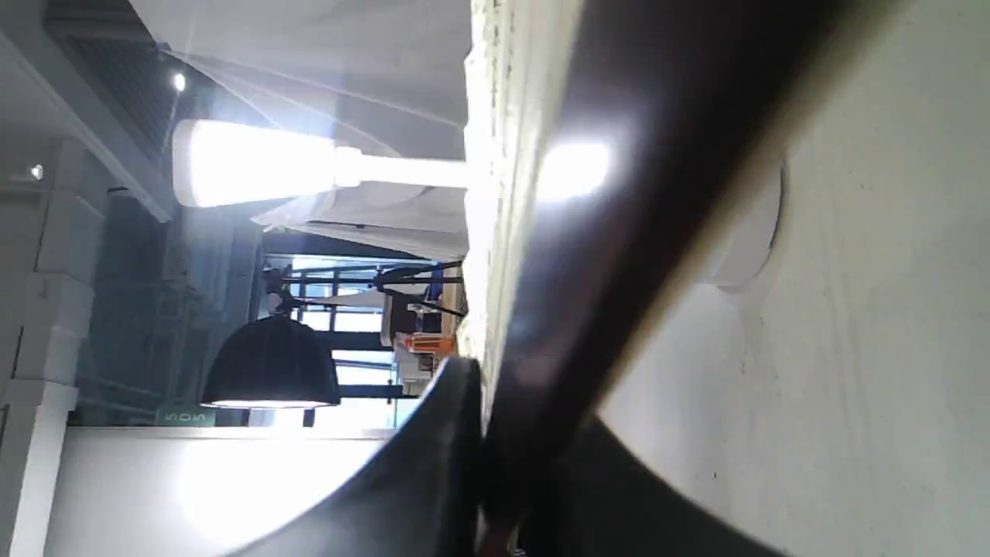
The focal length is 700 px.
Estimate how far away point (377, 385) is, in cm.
485.1
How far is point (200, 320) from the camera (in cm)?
557.0
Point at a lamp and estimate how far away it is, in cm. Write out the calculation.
Location: (273, 372)
Edge pixels: (214, 361), (332, 361)
Apparent size = 332 - 214 = 118 px
Real size ≈ 68.4 cm
Distance = focal length * real size / apparent size = 700 * 68.4 / 118 = 405.8 cm
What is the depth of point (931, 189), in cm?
35.7
